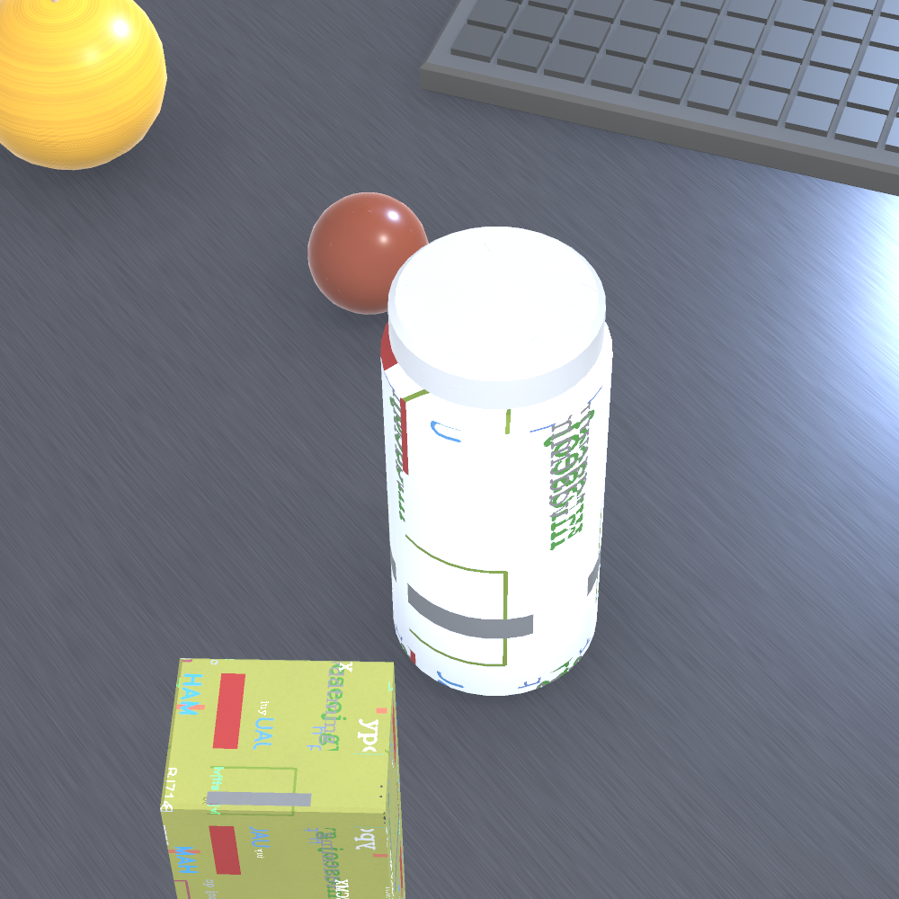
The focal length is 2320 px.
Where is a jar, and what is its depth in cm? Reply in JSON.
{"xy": [495, 457], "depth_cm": 62.7}
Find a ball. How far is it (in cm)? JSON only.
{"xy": [362, 250], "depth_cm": 79.6}
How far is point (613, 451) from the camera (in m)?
0.784
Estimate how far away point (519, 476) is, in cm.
63.4
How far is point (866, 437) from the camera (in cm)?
78.7
